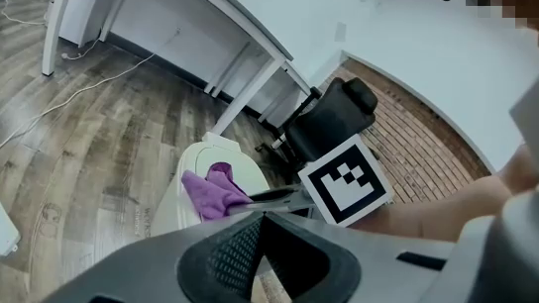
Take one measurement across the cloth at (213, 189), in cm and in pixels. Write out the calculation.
True span ≈ 7.0 cm
Edge pixels: (192, 201), (232, 179)
Apparent span = √((232 - 192)² + (201 - 179)²) = 46 px
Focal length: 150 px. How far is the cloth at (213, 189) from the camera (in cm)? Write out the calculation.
Depth = focal length · true span / apparent span = 150 · 7.0 / 46 = 22.8 cm
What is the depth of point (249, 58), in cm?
139.7
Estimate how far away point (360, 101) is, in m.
1.12
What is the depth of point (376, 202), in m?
0.10
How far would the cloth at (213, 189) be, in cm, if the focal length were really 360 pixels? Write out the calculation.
Depth = focal length · true span / apparent span = 360 · 7.0 / 46 = 54.8 cm
